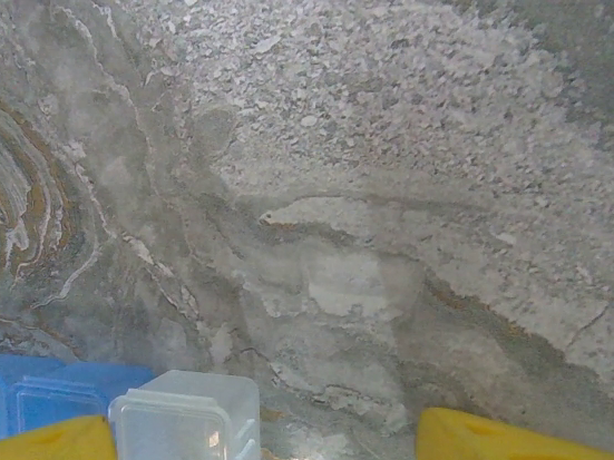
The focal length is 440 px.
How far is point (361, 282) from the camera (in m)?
0.097
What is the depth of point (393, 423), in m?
0.098
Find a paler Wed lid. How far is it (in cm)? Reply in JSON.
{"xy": [185, 451], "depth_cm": 9.1}
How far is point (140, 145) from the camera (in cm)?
11.1
